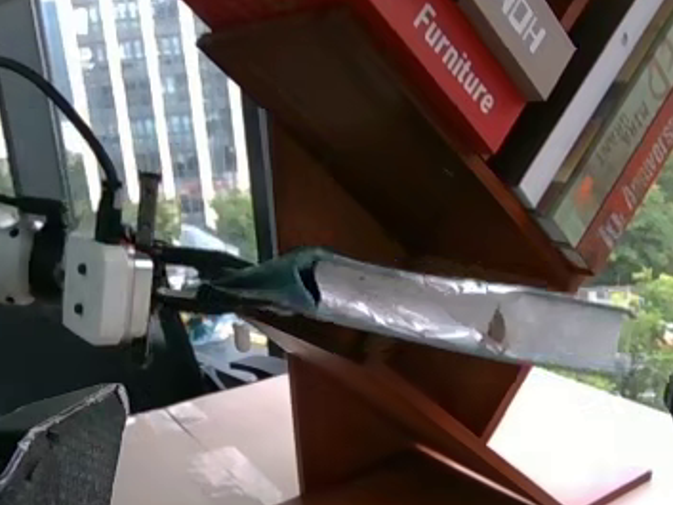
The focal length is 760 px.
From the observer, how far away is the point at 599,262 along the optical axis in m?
0.395

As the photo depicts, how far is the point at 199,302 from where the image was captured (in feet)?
1.281

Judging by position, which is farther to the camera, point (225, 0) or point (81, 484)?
point (225, 0)

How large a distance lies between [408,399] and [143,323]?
0.503 feet

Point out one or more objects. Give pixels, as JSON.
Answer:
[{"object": "book", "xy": [429, 303]}]

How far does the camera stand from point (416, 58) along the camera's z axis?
32.6cm

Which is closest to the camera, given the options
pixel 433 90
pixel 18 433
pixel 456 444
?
pixel 18 433

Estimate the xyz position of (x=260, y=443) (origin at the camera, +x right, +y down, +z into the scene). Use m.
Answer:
(-0.071, 0.177, 0.685)

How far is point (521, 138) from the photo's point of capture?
386 mm

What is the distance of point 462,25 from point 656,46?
0.389 feet

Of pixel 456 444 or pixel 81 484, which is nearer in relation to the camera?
pixel 81 484

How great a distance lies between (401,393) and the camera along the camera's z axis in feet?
1.382

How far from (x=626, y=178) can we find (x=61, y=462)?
37.0cm

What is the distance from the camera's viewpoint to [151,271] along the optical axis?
1.240 feet

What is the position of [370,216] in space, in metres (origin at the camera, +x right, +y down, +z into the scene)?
(0.023, -0.023, 0.508)

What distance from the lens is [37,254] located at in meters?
0.393

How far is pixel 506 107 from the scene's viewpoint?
1.187ft

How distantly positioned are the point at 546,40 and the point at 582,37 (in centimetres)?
4.6
